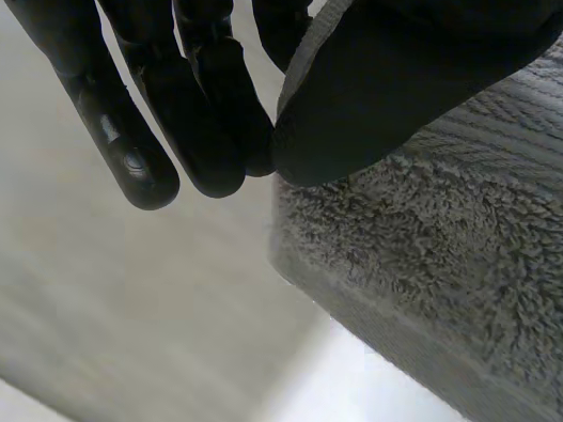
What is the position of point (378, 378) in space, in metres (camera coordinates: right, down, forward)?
(0.101, 0.176, 0.446)

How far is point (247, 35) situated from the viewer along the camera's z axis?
0.591 metres

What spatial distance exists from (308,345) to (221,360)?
12.8 cm

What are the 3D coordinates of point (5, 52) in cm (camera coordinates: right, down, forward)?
(-35.6, -20.5, 51.8)

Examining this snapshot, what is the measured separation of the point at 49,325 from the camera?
0.552m

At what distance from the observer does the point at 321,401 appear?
19.92 inches

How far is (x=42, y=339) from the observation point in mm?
551

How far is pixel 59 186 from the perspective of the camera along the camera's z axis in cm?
54.4

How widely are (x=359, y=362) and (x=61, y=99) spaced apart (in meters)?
0.501

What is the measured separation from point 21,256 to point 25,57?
0.262 meters

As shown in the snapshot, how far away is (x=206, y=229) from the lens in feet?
1.949

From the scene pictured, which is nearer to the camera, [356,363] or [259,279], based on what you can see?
[356,363]

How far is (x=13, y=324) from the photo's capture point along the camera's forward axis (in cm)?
54.2

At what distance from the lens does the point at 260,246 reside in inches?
24.17

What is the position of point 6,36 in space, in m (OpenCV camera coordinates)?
(-0.355, -0.225, 0.517)

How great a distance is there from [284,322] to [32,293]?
35.2 centimetres

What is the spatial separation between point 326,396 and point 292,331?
0.461 ft

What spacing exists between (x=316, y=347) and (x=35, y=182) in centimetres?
44.3

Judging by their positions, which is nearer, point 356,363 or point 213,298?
point 356,363

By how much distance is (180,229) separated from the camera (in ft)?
1.920
